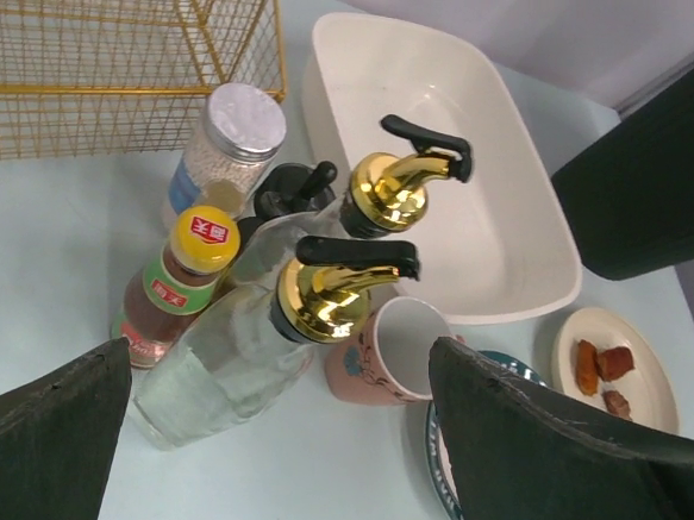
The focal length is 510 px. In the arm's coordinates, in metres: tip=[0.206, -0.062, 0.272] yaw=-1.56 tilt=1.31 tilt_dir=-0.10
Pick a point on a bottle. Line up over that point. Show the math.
Bottle: at (237, 359)
Going straight down, the gripper lands at: (137, 447)
Gap right in the picture ≈ 0.013 m
Gap up in the picture ≈ 0.020 m
Picture right, in the arm's axes = (cos(yaw), sin(yaw)) = (cos(-1.56), sin(-1.56)) = (0.011, -1.000)
Picture up, in the arm's axes = (-sin(yaw), cos(yaw)) = (1.000, 0.011)
Move = gap right * picture right + gap up * picture up = 0.013 * (0.011, -1.000) + 0.020 * (1.000, 0.011) = (0.020, -0.013) m
Target = tip + move = (0.206, -0.062) + (0.020, -0.013) = (0.226, -0.075) m
Distance to move = sqrt(0.020^2 + (-0.013)^2) = 0.024 m
Lined up already (within 0.02 m)? 0.024 >= 0.02, so no
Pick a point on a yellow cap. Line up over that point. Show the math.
Yellow cap: at (205, 232)
Going straight down, the gripper lands at: (137, 447)
Gap right in the picture ≈ -0.005 m, ignoring height (the point only appears right of the landing spot because of the viewpoint)
Gap up in the picture ≈ 0.082 m
Picture right, in the arm's axes = (cos(yaw), sin(yaw)) = (cos(-1.56), sin(-1.56)) = (0.011, -1.000)
Picture up, in the arm's axes = (-sin(yaw), cos(yaw)) = (1.000, 0.011)
Move = gap right * picture right + gap up * picture up = -0.005 * (0.011, -1.000) + 0.082 * (1.000, 0.011) = (0.082, 0.006) m
Target = tip + move = (0.206, -0.062) + (0.082, 0.006) = (0.288, -0.056) m
Distance to move = sqrt(0.082^2 + 0.006^2) = 0.082 m
Lined up already (within 0.02 m)? 0.082 >= 0.02, so no
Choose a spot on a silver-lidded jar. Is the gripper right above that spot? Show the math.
Silver-lidded jar: at (241, 130)
Going straight down, the gripper lands at: (137, 447)
Gap right in the picture ≈ 0.024 m
Gap up in the picture ≈ 0.187 m
Picture right, in the arm's axes = (cos(yaw), sin(yaw)) = (cos(-1.56), sin(-1.56)) = (0.011, -1.000)
Picture up, in the arm's axes = (-sin(yaw), cos(yaw)) = (1.000, 0.011)
Move = gap right * picture right + gap up * picture up = 0.024 * (0.011, -1.000) + 0.187 * (1.000, 0.011) = (0.187, -0.022) m
Target = tip + move = (0.206, -0.062) + (0.187, -0.022) = (0.393, -0.084) m
Distance to move = sqrt(0.187^2 + (-0.022)^2) = 0.188 m
Lined up (within 0.02 m)? 0.188 >= 0.02, so no
